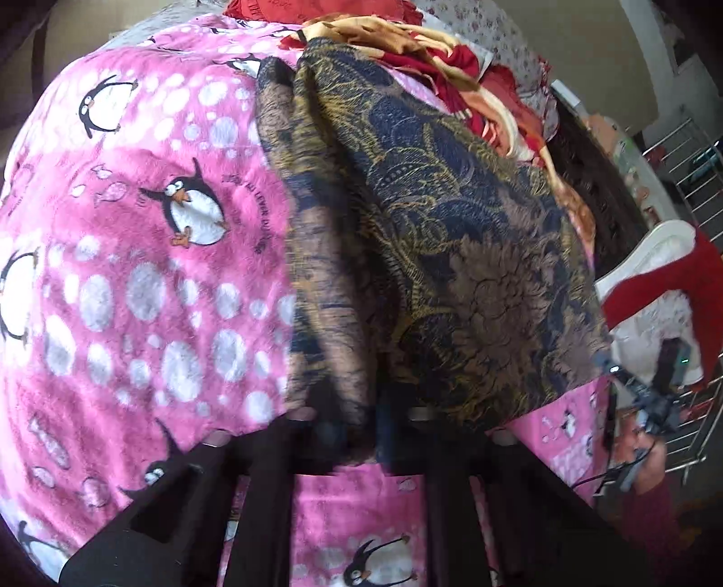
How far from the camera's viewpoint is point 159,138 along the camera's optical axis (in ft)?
0.369

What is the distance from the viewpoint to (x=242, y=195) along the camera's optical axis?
0.448 ft

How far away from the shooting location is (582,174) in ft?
2.919

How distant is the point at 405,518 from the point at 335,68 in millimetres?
276

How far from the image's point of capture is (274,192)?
14.6cm

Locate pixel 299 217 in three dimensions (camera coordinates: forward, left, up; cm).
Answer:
(11.3, 2.5, 3.3)

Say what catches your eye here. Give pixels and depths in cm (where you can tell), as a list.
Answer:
- dark patterned cloth [452, 225]: 16.7 cm
- pillows [324, 9]
- penguin blanket [135, 270]: 9.0 cm

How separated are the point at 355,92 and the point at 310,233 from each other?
104 millimetres

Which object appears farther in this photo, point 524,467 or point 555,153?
point 555,153

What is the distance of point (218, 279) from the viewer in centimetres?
11.6

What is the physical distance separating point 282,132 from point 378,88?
0.073 meters

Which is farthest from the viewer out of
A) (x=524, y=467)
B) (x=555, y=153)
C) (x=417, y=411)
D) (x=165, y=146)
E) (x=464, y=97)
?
(x=555, y=153)

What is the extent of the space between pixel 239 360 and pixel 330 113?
143 millimetres

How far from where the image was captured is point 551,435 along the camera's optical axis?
22.0cm

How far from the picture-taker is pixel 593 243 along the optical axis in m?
0.529

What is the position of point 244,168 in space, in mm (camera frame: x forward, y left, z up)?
(139, 66, 73)

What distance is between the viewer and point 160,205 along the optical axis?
0.106m

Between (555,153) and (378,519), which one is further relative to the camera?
(555,153)
